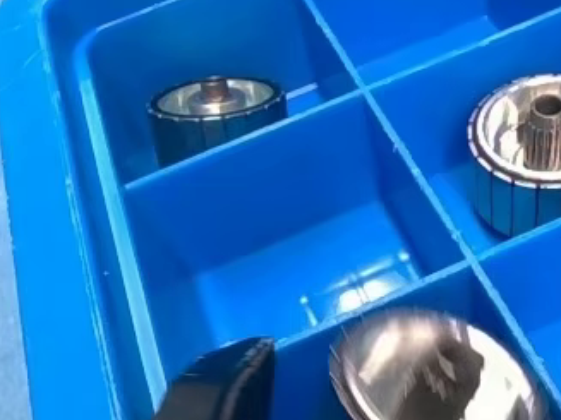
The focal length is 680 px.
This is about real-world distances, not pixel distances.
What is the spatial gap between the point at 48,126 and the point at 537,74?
0.367 feet

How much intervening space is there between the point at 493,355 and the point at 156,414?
0.182 feet

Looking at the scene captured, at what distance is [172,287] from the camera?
5.74 inches

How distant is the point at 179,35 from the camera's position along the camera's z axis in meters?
0.18

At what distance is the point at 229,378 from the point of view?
81mm

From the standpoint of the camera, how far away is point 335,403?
0.10 meters

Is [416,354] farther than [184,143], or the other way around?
[184,143]

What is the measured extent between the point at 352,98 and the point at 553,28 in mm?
50

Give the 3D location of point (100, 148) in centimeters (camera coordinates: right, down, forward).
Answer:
(-3.9, -1.3, 15.5)

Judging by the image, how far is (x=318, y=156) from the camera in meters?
0.16

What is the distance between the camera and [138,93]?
0.618ft

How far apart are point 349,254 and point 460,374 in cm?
6.9

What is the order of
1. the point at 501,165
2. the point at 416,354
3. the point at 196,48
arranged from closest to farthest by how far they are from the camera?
the point at 416,354 → the point at 501,165 → the point at 196,48

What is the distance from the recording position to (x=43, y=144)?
0.488 ft

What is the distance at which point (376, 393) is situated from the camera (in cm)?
9.9

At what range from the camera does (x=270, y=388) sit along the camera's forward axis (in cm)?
9.3

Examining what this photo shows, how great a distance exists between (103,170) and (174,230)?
2.0 centimetres

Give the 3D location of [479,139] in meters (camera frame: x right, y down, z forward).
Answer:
(0.044, -0.016, 0.150)

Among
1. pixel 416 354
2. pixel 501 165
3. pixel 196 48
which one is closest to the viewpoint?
pixel 416 354

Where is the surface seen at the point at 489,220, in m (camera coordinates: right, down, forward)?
(0.049, 0.002, 0.156)

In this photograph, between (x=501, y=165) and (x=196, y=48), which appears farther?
(x=196, y=48)

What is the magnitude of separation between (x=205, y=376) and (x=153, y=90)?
4.80 inches
